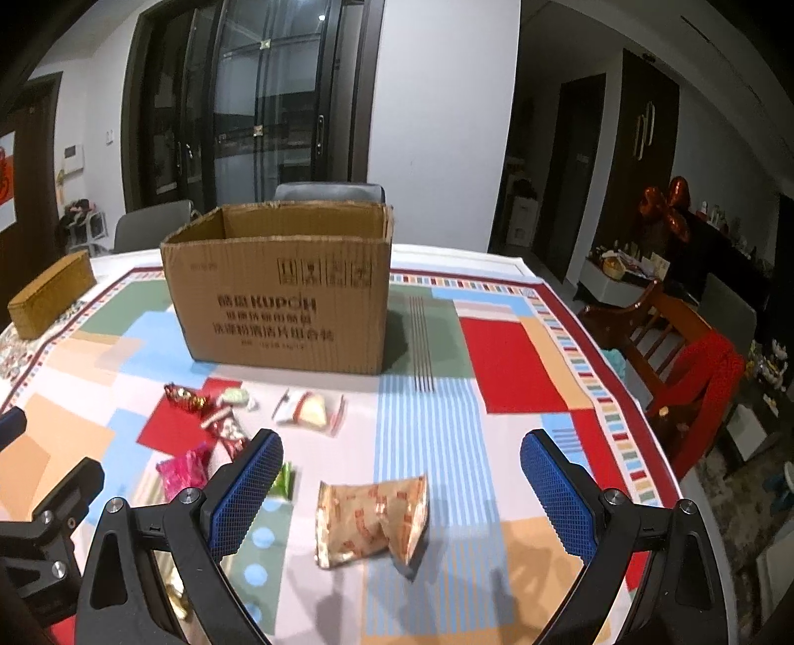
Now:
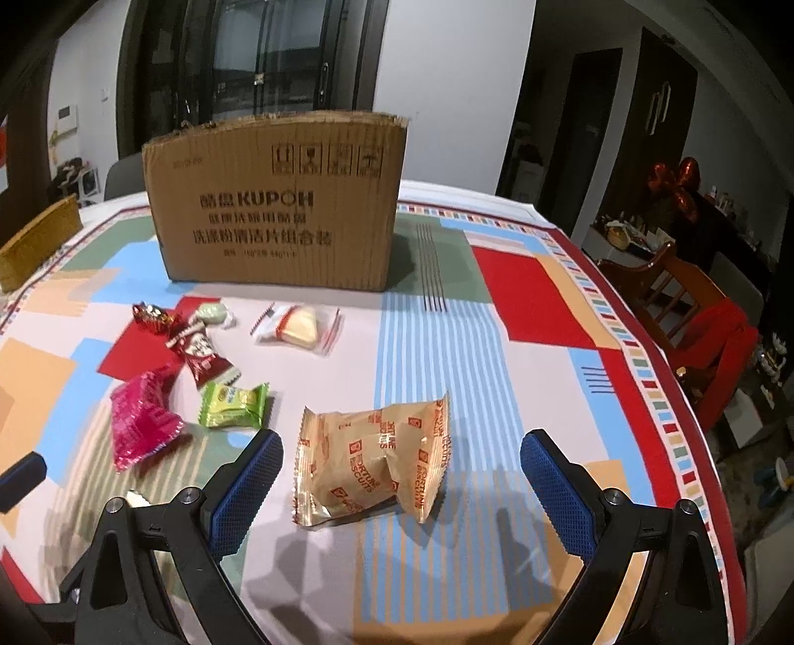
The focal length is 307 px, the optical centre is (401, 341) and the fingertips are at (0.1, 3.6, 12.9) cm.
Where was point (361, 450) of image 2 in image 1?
[363, 515]
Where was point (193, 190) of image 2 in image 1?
[210, 290]
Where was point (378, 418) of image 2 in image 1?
[375, 492]
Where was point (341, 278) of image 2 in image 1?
[344, 365]
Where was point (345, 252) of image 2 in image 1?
[345, 345]
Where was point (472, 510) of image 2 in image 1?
[451, 553]
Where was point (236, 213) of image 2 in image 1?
[250, 312]
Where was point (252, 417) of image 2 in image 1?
[280, 490]
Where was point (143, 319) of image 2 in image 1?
[175, 399]
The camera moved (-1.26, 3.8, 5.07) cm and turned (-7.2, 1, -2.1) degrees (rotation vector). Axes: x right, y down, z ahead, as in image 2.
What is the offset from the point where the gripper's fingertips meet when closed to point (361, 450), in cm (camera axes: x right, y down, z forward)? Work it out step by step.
Match in image 1: (363, 515)
Lens distortion: too large to triangulate
Depth by eye ≈ 12.7 cm
Right of the camera ≈ -1.7 cm
Down from the camera ≈ 4.7 cm
Offset = (right, down, depth) − fingertips = (-1.7, 4.7, 12.7) − (0.1, 3.6, 12.9) = (-1.8, 1.1, -0.2) cm
If I closed now, would that point be between the fingertips? yes
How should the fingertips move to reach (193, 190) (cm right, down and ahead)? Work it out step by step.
Match in image 1: (210, 290)
Lens distortion: too large to triangulate
Depth by eye ≈ 18.5 cm
Right of the camera ≈ -17.0 cm
Down from the camera ≈ -12.4 cm
Offset = (right, down, depth) − fingertips = (-17.0, -12.4, 18.5) − (0.1, 3.6, 12.9) = (-17.1, -16.0, 5.6) cm
If I closed now, would that point be between the fingertips? no
